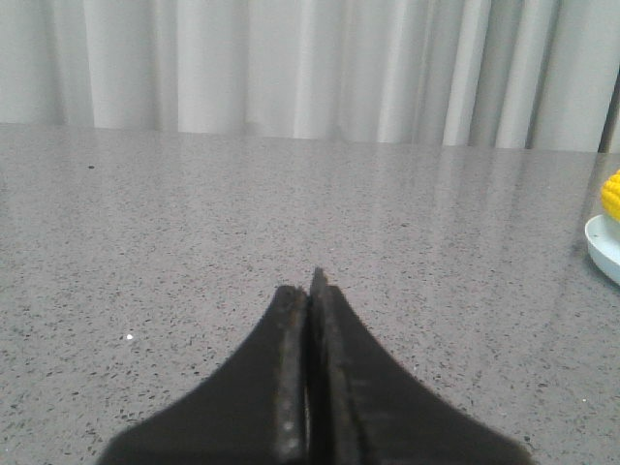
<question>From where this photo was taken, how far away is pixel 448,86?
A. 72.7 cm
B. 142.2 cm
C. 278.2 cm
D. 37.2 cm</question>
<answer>A</answer>
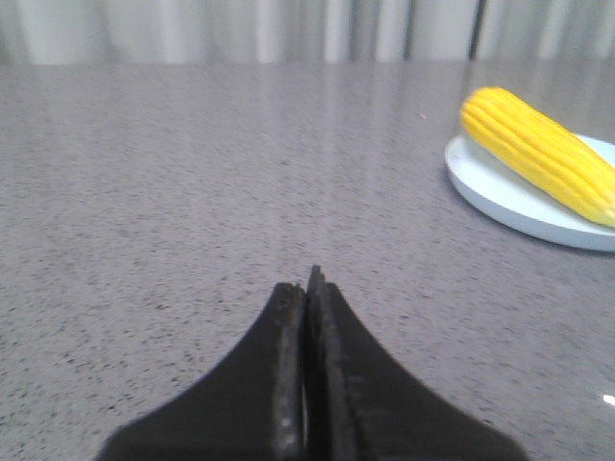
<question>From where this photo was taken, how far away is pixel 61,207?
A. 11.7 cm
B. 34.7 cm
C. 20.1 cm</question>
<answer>B</answer>
